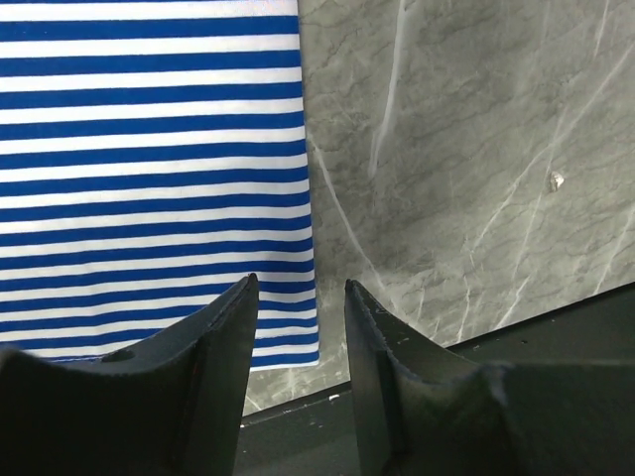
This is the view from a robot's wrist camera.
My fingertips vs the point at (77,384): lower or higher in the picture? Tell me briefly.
In the picture, the fingertips appear higher than the point at (77,384).
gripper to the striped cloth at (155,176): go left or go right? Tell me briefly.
It's left for the striped cloth.
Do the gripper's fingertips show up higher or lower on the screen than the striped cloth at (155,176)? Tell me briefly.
The gripper's fingertips are lower in the image.
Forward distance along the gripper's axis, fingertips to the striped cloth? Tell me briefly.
26 millimeters more.
